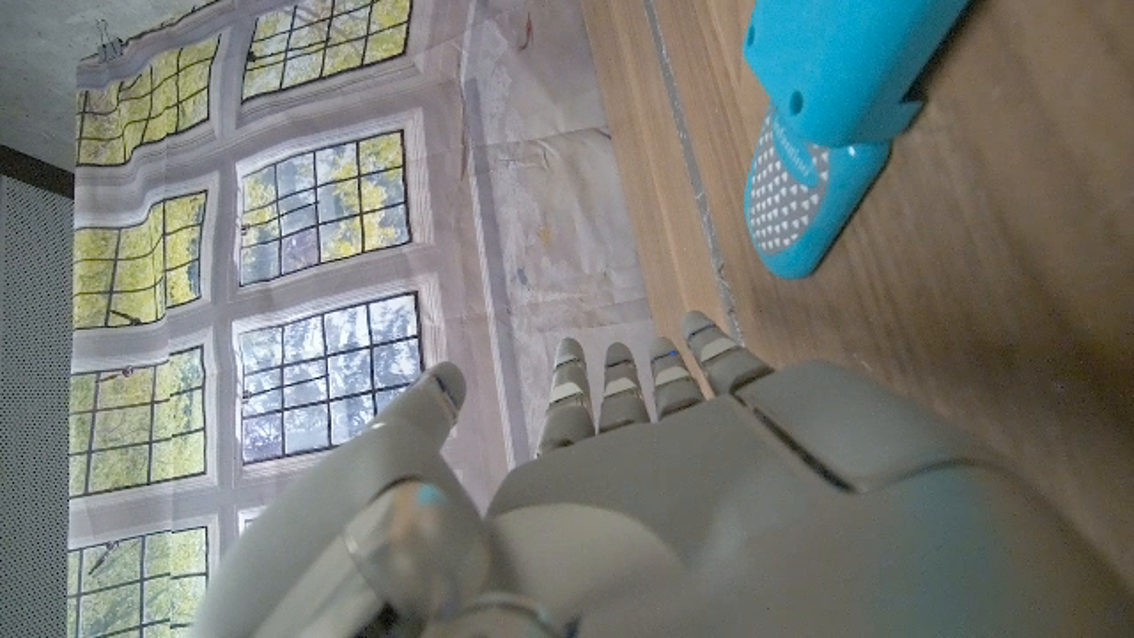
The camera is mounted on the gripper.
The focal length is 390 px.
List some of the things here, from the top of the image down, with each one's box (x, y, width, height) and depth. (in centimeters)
- window print curtain: [66, 0, 586, 636], 56.4 cm
- blue plastic grater: [744, 0, 223, 278], 8.8 cm
- metal binder clip: [97, 19, 27, 43], 71.6 cm

